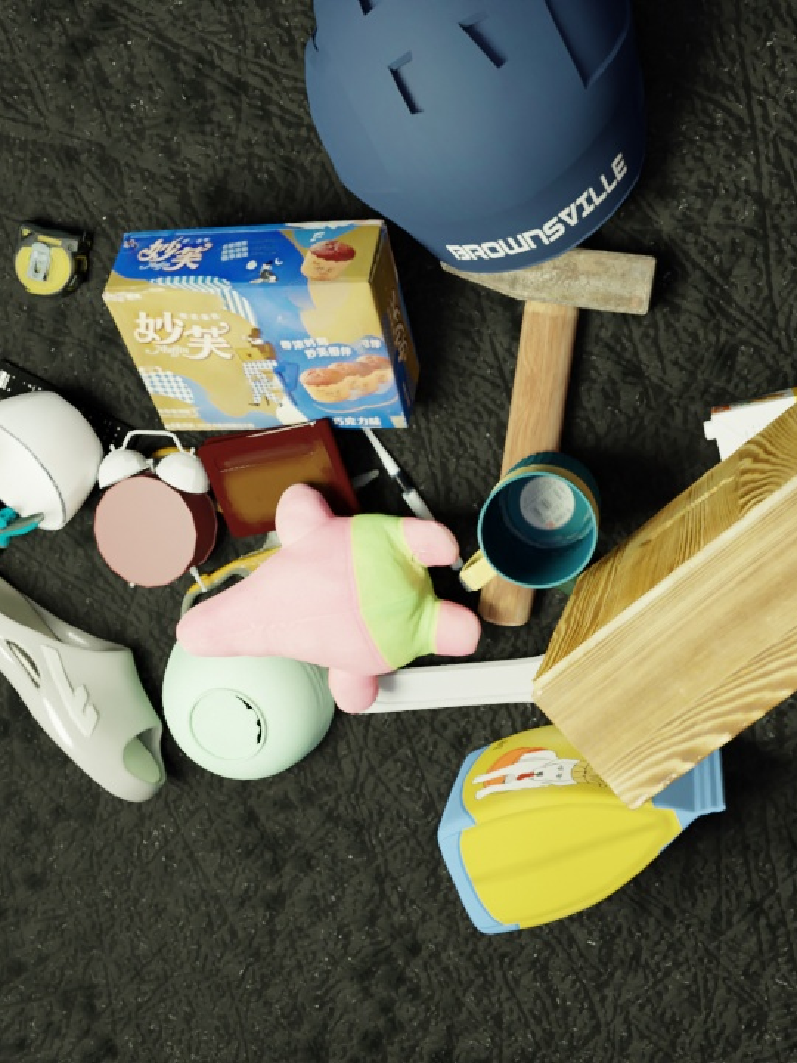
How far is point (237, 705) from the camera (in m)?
1.09
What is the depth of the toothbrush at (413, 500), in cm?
109.3
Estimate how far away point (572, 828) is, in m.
0.98
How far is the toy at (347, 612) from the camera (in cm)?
105.8
